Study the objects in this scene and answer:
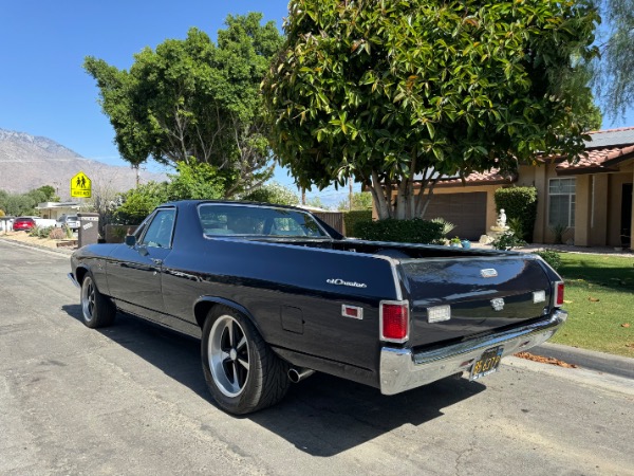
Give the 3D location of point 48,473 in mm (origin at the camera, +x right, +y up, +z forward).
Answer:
(-1629, -1424, 3061)

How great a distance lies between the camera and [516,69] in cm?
840

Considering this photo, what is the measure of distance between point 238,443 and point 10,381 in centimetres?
266

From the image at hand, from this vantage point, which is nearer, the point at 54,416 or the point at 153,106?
the point at 54,416

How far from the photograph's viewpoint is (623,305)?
7.50m

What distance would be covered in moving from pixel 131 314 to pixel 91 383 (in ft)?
3.74

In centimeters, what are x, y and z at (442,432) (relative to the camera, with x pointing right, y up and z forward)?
(92, -142, 369)

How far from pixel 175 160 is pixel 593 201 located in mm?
18155

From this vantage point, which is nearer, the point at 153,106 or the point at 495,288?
the point at 495,288

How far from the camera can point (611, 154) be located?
1795cm

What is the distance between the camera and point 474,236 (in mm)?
23547

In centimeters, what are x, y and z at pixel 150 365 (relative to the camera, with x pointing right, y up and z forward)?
(-170, -130, 518)

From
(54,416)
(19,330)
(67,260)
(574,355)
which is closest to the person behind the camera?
(54,416)

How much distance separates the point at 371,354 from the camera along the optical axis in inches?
117

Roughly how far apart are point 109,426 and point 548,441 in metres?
3.17

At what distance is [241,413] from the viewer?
384cm

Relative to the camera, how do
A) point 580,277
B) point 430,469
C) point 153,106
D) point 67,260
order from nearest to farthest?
point 430,469 → point 580,277 → point 67,260 → point 153,106

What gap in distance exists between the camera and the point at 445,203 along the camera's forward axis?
81.4 ft

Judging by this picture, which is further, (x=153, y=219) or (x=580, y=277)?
(x=580, y=277)

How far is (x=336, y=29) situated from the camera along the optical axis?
9008 millimetres

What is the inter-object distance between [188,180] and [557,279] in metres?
16.1

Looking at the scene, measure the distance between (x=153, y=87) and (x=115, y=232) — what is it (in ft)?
21.2

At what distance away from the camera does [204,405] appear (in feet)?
13.5
